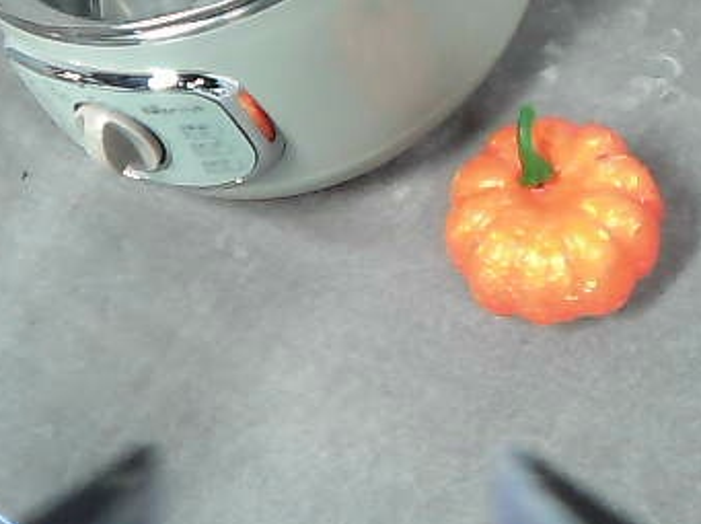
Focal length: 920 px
Trimming the picture strip by strip from its top, does the small orange pumpkin at (554, 220) survive longer than the knob at (116, 138)?

Yes

Is the arm less likely to bump nearby things while moving the small orange pumpkin at (554, 220) than while moving the knob at (116, 138)?

No

Is the claim 'the knob at (116, 138) is not on the left side of the photo' correct?

No

Imagine a barrier running down the left edge of the frame. Which would be nearer to it sideways, the knob at (116, 138) or the green stem at (535, 169)?

The knob

To centre the green stem at (535, 169) in the photo, should the camera be panned right or left?

Right

If a sorter got both items wrong, which would it have put in the 'large' bin: the small orange pumpkin at (554, 220) or the knob at (116, 138)?

The knob

